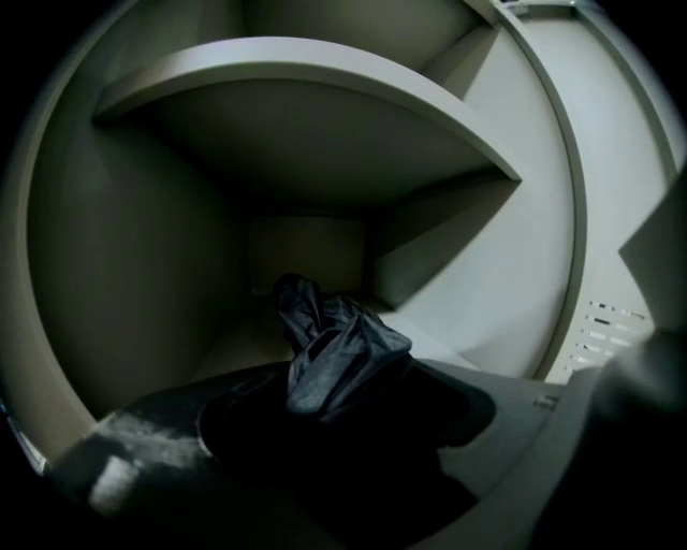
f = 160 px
Taking depth into account, what's the distance between point (249, 236) and point (194, 263)?
8.5 inches
Could you estimate how far point (399, 255) is from the camera?
11.4 inches
I'd like the distance from the camera to point (468, 203).
6.0 inches
For the log: distance between point (399, 255) and point (353, 129)?
8.9 inches
Give me the range from the camera to point (194, 263).
5.0 inches
